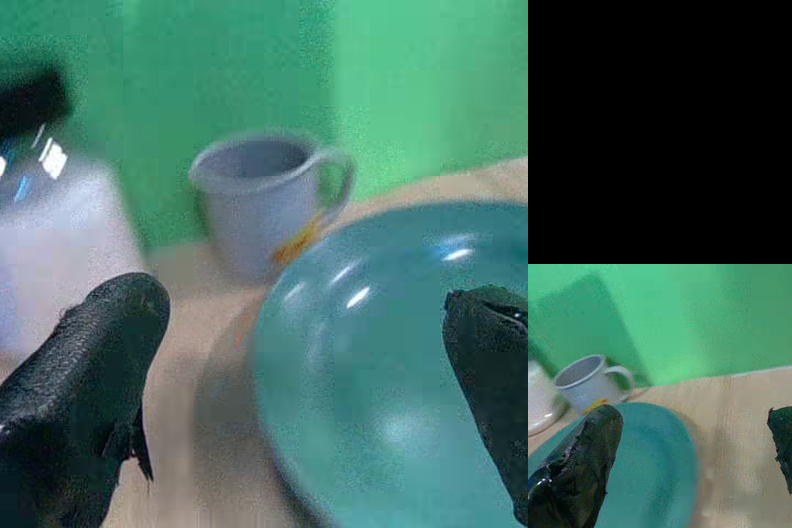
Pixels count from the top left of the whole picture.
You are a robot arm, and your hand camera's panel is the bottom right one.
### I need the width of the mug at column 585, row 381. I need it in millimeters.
~101 mm.

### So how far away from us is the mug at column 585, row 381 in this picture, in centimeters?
~31.8 cm.

